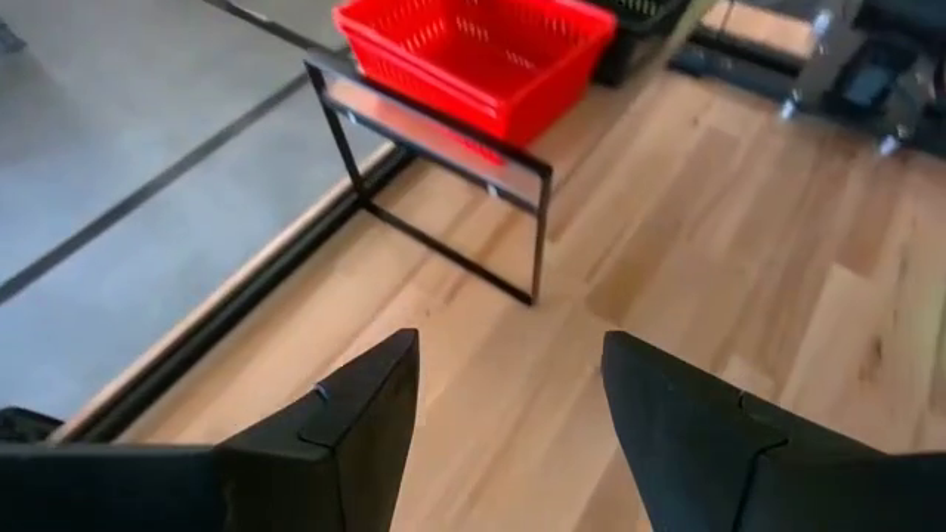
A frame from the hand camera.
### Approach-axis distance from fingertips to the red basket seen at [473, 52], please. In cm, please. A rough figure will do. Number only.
34

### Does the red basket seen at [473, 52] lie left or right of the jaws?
left

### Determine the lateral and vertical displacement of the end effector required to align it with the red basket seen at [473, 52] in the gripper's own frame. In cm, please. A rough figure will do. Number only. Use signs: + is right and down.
-1, -9

